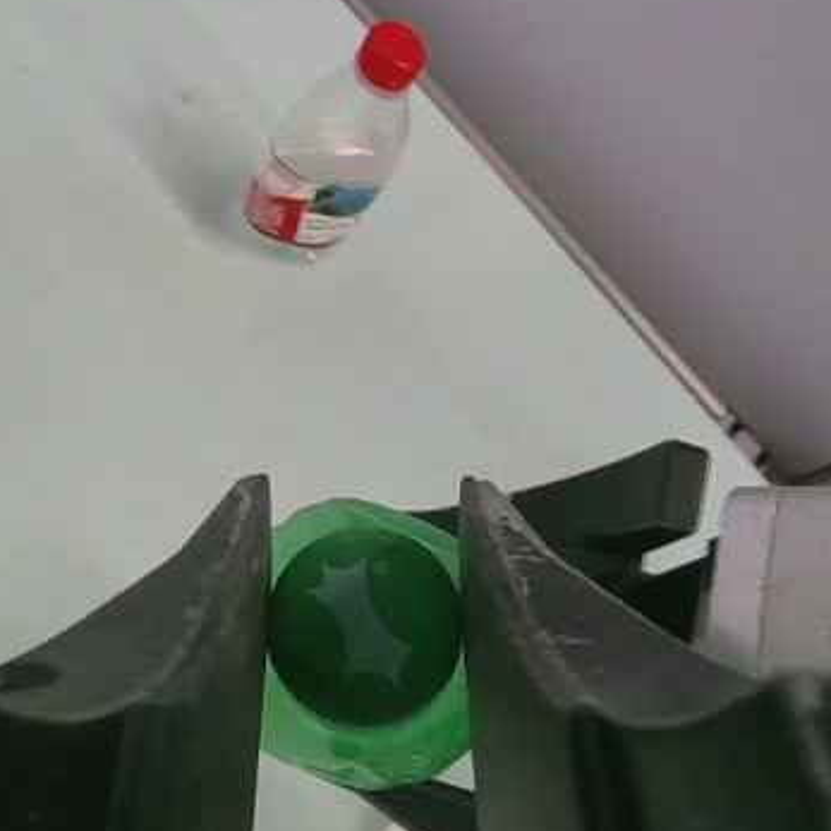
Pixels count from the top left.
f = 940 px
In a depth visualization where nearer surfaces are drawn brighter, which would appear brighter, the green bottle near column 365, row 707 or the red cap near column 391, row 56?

the green bottle

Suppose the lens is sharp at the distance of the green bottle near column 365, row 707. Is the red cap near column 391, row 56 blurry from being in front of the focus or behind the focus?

behind the focus

